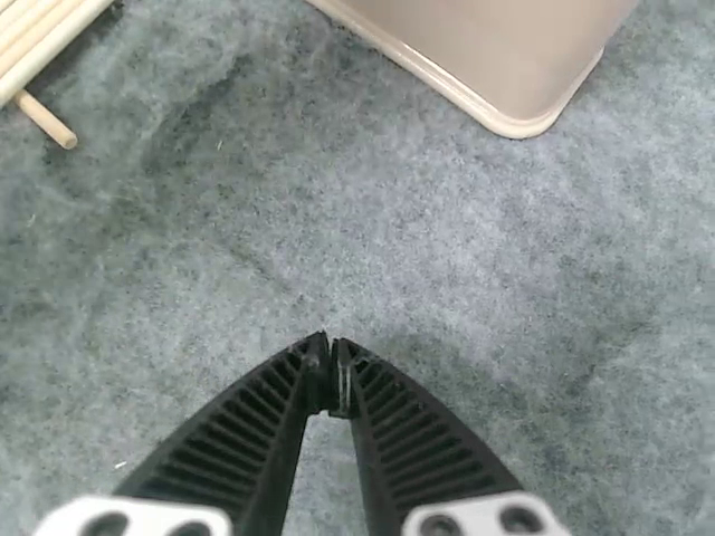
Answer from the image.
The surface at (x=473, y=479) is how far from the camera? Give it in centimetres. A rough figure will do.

8

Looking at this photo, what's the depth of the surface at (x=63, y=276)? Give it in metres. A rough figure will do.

0.15

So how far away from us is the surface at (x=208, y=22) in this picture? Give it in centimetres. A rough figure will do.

19

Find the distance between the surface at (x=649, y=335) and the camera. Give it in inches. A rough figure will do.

7

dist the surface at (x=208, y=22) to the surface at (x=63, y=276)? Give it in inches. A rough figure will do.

4

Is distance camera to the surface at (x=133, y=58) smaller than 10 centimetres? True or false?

False

